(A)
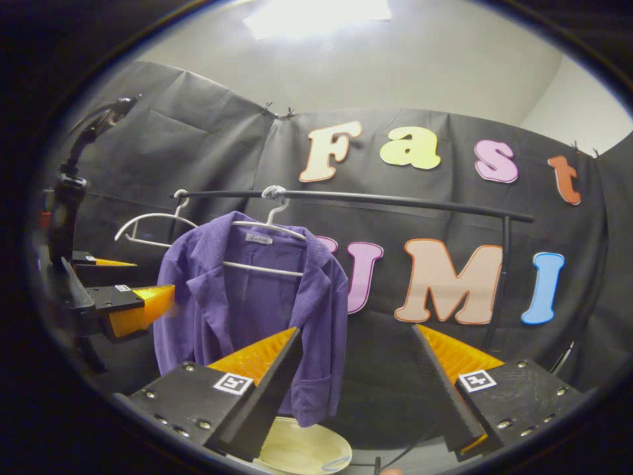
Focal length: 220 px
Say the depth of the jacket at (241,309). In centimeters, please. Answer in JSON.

{"estimate_cm": 40.9}

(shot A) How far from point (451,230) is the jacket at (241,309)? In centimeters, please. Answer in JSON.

{"estimate_cm": 66.1}

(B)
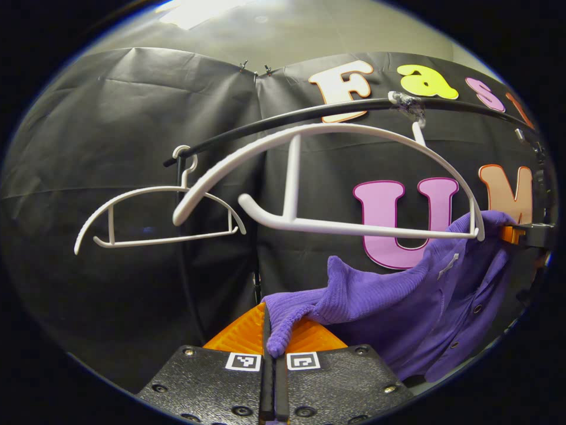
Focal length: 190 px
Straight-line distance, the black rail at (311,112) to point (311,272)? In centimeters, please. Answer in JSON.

{"estimate_cm": 51.8}

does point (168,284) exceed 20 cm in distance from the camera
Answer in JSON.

{"estimate": true}

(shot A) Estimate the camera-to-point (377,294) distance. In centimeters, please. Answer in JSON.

{"estimate_cm": 67.3}

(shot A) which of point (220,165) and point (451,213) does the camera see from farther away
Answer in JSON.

{"estimate": "point (220,165)"}

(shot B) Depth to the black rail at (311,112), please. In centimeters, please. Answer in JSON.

{"estimate_cm": 19.6}

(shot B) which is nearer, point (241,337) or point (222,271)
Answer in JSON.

{"estimate": "point (241,337)"}

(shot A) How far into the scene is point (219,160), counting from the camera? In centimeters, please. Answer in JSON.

{"estimate_cm": 83.7}

